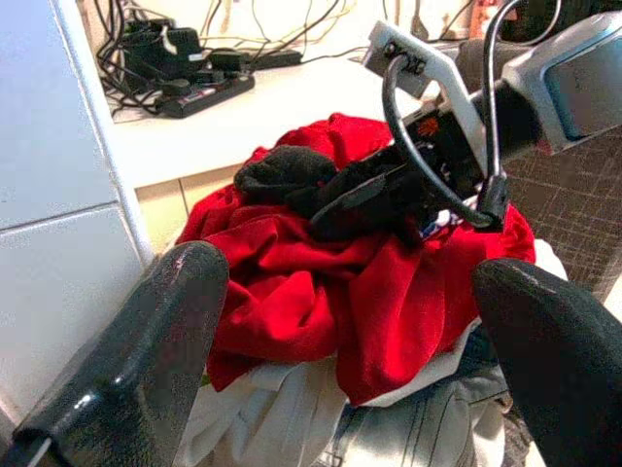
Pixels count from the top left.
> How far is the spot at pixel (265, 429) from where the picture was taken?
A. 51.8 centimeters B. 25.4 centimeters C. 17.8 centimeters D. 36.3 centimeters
B.
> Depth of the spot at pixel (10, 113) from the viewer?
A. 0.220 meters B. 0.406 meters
A.
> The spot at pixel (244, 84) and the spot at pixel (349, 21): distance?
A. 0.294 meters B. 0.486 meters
B.
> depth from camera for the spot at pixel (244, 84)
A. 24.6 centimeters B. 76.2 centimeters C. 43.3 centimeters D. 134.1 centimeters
B.
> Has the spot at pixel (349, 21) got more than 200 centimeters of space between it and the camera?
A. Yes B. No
B.
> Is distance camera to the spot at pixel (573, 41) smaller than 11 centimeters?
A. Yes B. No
B.
